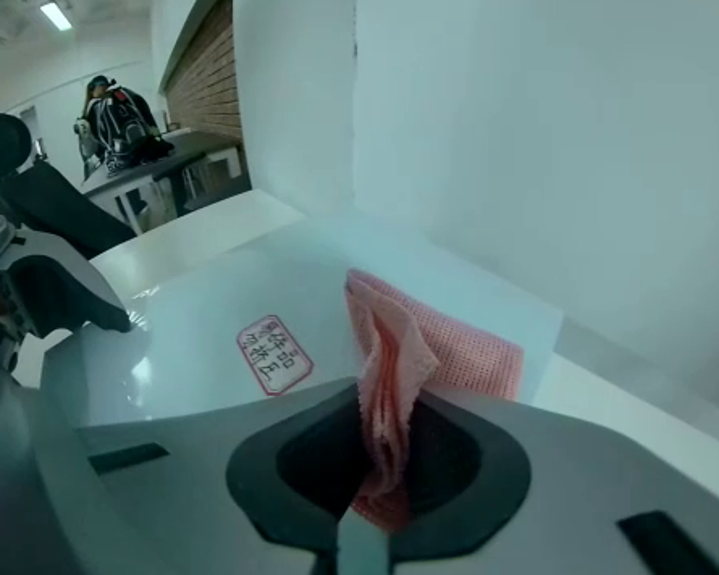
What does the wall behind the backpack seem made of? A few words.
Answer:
Brown brick
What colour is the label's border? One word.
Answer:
Red
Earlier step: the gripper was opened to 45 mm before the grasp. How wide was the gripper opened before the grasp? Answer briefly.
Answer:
45 mm
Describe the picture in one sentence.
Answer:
A dark-tipped gripper holds a pink cloth over a pale, shiny surface with a red-bordered label, while a person with a black backpack is in the background.
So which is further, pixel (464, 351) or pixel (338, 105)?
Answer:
Pixel (338, 105) is further away.
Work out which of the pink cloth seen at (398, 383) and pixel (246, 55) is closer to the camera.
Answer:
The pink cloth seen at (398, 383) is closer.
